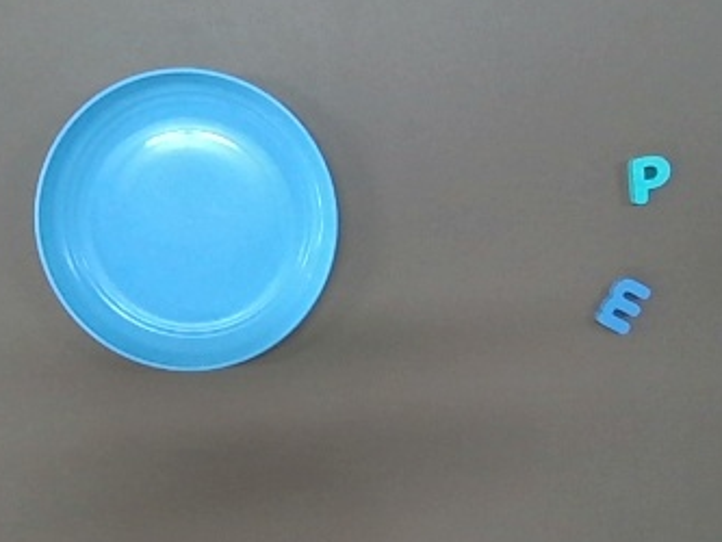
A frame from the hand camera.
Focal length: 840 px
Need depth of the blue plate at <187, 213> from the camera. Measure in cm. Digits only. 56.7
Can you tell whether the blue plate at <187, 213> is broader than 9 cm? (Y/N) Y
